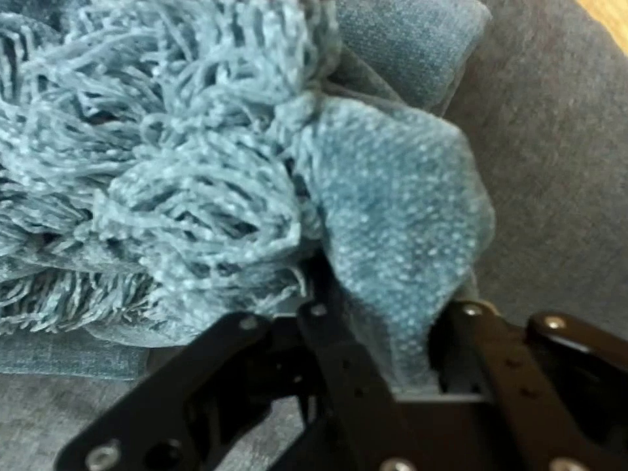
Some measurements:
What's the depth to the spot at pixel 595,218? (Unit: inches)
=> 17.1in
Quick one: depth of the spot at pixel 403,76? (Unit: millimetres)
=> 304mm
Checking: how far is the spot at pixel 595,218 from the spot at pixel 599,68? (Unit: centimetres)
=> 12.8cm
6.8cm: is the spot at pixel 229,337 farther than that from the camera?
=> yep
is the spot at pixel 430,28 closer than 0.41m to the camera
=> yep
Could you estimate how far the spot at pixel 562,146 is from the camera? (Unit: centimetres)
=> 41.4cm
